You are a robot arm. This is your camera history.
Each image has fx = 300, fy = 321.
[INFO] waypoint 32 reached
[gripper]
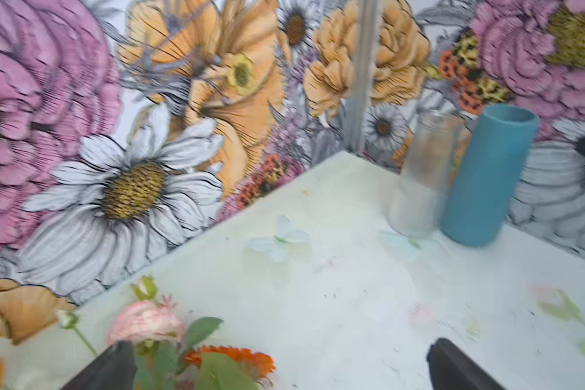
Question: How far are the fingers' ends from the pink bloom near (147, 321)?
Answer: 31.1 cm

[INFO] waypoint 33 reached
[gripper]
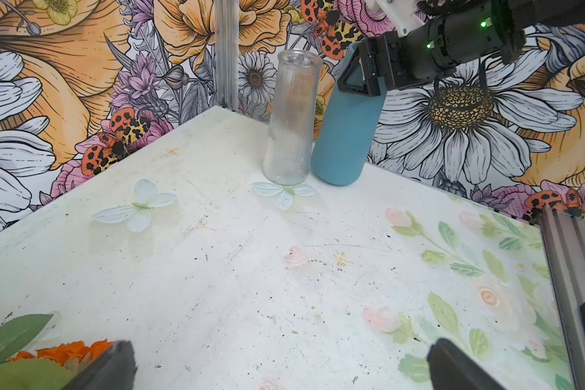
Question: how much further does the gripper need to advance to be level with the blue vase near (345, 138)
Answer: 41.8 cm

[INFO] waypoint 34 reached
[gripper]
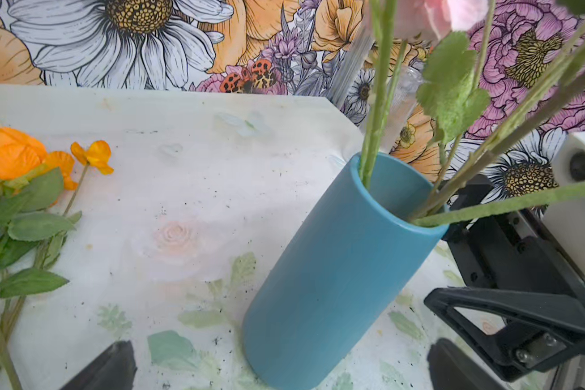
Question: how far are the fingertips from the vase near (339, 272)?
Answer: 10.5 cm

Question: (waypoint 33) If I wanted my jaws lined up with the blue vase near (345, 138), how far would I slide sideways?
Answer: 11.0 cm to the right

